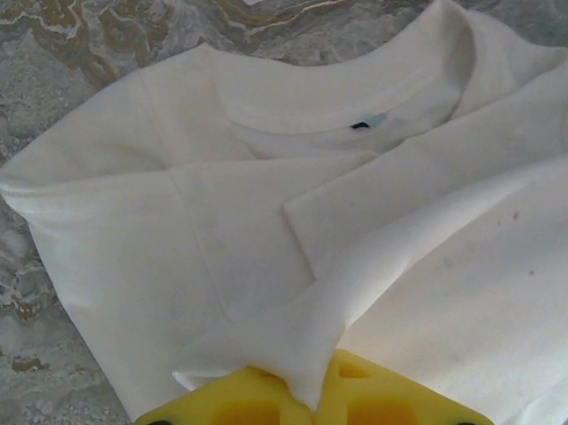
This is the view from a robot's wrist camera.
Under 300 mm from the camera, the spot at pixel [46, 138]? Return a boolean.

True

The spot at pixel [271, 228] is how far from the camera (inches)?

The depth is 8.0 in.

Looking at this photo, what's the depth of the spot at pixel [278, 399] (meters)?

It's roughly 0.072 m from the lens.

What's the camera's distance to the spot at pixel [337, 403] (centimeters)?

Around 6.9 cm.

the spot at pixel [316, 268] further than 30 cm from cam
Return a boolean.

False

